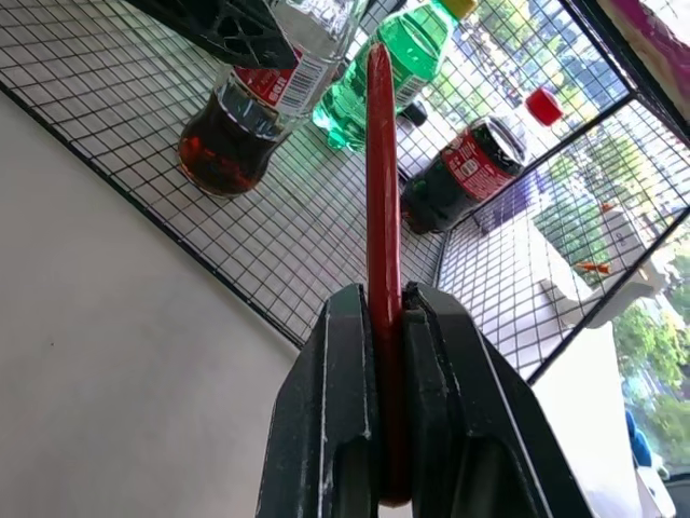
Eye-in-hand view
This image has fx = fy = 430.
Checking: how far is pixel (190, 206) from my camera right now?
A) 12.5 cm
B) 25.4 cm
B) 25.4 cm
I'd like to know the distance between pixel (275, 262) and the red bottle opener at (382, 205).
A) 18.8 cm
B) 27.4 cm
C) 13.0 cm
A) 18.8 cm
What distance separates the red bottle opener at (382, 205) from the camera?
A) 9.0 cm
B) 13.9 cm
A) 9.0 cm
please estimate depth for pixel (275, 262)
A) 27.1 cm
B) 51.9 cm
A) 27.1 cm
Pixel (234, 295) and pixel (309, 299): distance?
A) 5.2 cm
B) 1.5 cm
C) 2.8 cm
A) 5.2 cm
